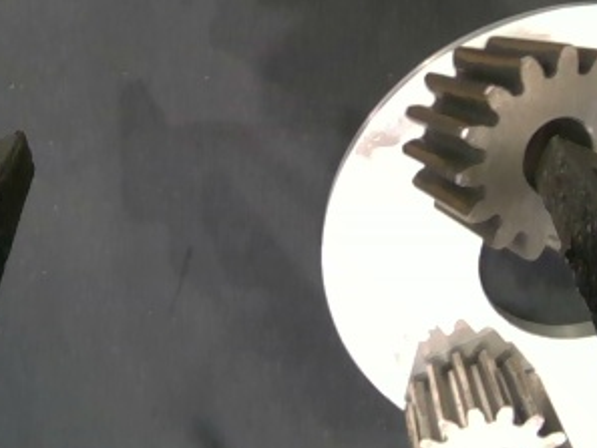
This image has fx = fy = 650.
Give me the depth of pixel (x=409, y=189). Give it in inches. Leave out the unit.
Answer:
7.2
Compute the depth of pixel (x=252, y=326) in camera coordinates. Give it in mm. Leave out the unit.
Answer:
211
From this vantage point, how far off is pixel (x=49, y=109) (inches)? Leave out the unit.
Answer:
7.2
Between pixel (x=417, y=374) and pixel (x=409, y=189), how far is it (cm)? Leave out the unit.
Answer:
5.7
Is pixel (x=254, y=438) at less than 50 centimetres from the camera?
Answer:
Yes
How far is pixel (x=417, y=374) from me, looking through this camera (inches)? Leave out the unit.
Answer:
7.9
